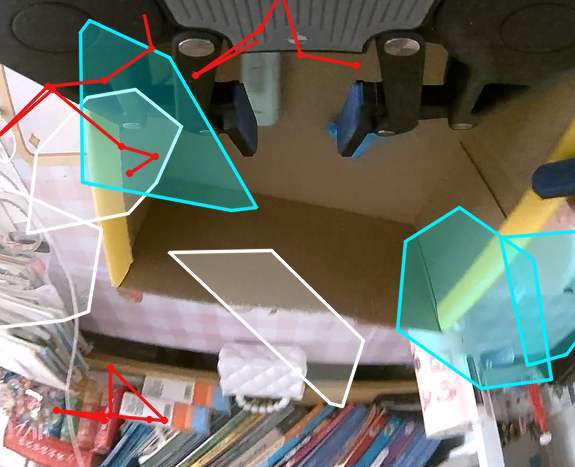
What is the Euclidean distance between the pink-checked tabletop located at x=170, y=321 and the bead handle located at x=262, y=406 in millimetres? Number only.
209

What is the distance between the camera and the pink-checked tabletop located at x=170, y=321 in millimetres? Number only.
456

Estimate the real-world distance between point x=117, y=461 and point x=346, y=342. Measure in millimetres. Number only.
442

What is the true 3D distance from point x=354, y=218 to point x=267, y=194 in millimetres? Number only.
79

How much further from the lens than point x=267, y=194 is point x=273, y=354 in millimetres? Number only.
164

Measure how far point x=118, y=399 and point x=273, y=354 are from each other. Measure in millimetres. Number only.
300

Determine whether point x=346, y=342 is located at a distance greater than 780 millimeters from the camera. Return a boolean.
false

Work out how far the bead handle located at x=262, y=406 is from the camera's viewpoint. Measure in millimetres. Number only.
519

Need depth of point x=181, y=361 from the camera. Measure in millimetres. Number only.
530

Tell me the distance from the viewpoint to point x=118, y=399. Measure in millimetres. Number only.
503

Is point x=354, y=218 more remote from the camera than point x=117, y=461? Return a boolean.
false

